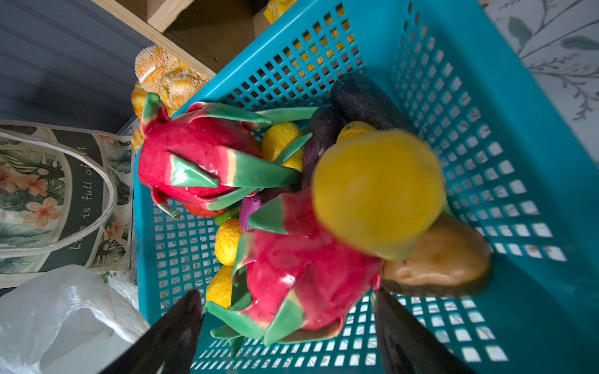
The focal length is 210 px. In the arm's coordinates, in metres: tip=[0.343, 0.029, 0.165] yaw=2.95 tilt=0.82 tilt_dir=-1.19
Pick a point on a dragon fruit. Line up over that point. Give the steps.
Dragon fruit: pixel (309, 275)
Spot straight below the gripper: (318, 282)
Gap right in the picture ≈ -0.005 m
Gap up in the picture ≈ 0.004 m
Picture right, in the arm's axes = (cos(yaw), sin(yaw)) = (cos(2.95), sin(2.95)) = (-0.982, 0.190)
Picture up, in the arm's axes = (-sin(yaw), cos(yaw)) = (-0.190, -0.982)
Move = gap right × picture right + gap up × picture up = -0.005 × (-0.982, 0.190) + 0.004 × (-0.190, -0.982) = (0.004, -0.005) m
New position = tip + move = (0.343, 0.029) + (0.004, -0.005) = (0.347, 0.024) m
Length of the move = √(0.004² + (-0.005)²) = 0.006 m
Lined up to begin with (within 0.02 m)? 0.006 < 0.02, so yes
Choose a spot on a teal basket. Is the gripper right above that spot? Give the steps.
Teal basket: pixel (429, 48)
Spot straight below the gripper: (318, 282)
Gap right in the picture ≈ 0.074 m
Gap up in the picture ≈ 0.142 m
Picture right, in the arm's axes = (cos(yaw), sin(yaw)) = (cos(2.95), sin(2.95)) = (-0.982, 0.190)
Picture up, in the arm's axes = (-sin(yaw), cos(yaw)) = (-0.190, -0.982)
Move = gap right × picture right + gap up × picture up = 0.074 × (-0.982, 0.190) + 0.142 × (-0.190, -0.982) = (-0.100, -0.125) m
New position = tip + move = (0.343, 0.029) + (-0.100, -0.125) = (0.243, -0.096) m
Length of the move = √((-0.100)² + (-0.125)²) = 0.160 m
Lined up (within 0.02 m)? 0.160 ≥ 0.02, so no
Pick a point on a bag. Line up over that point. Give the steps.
Bag: pixel (73, 294)
Spot straight below the gripper: (318, 282)
Gap right in the picture ≈ -0.233 m
Gap up in the picture ≈ -0.027 m
Picture right, in the arm's axes = (cos(yaw), sin(yaw)) = (cos(2.95), sin(2.95)) = (-0.982, 0.190)
Picture up, in the arm's axes = (-sin(yaw), cos(yaw)) = (-0.190, -0.982)
Move = gap right × picture right + gap up × picture up = -0.233 × (-0.982, 0.190) + (-0.027) × (-0.190, -0.982) = (0.234, -0.018) m
New position = tip + move = (0.343, 0.029) + (0.234, -0.018) = (0.577, 0.011) m
Length of the move = √(0.234² + (-0.018)²) = 0.235 m
Lined up to begin with (within 0.02 m)? 0.235 ≥ 0.02, so no
